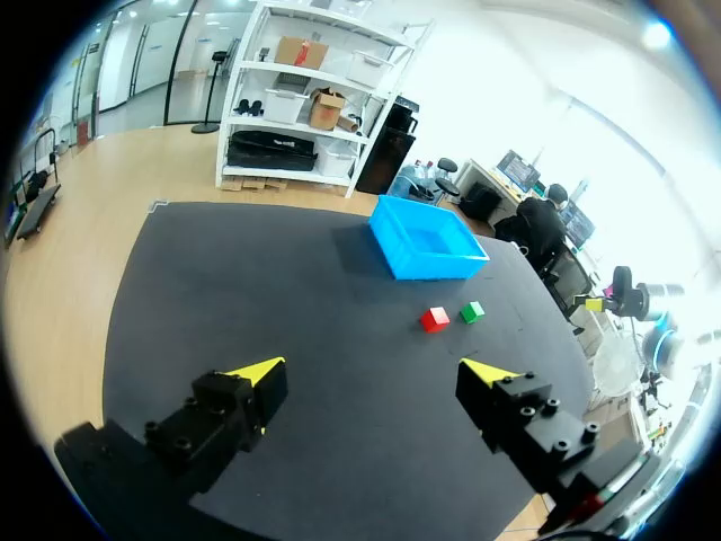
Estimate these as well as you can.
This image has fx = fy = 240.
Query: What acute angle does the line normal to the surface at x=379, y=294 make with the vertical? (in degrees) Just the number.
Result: 0
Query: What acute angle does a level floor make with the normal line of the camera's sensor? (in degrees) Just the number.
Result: 43
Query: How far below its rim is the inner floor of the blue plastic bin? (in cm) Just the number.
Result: 6.6
